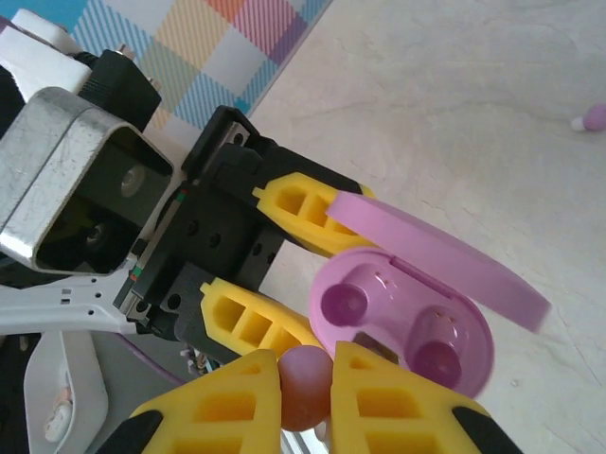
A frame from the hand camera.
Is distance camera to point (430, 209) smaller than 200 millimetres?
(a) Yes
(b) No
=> (b) No
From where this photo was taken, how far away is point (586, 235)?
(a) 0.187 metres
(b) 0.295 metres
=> (b) 0.295 metres
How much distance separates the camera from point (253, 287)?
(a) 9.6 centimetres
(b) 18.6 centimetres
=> (b) 18.6 centimetres
